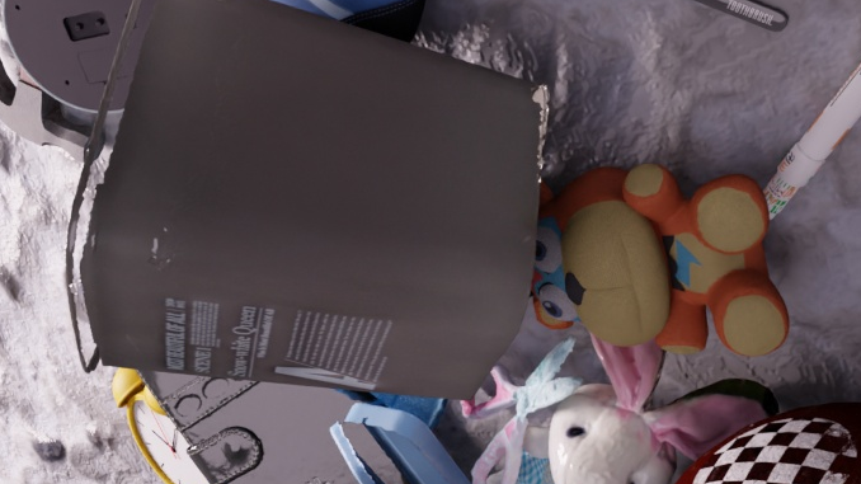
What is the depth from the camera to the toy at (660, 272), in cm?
65.4
